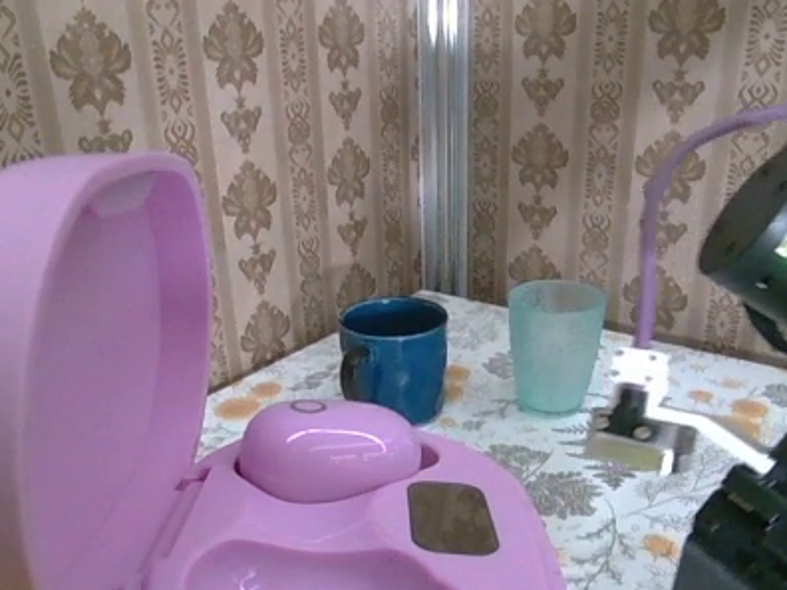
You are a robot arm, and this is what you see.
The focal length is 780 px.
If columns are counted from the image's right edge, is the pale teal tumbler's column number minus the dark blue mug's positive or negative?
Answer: negative
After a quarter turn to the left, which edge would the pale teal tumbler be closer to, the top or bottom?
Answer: top
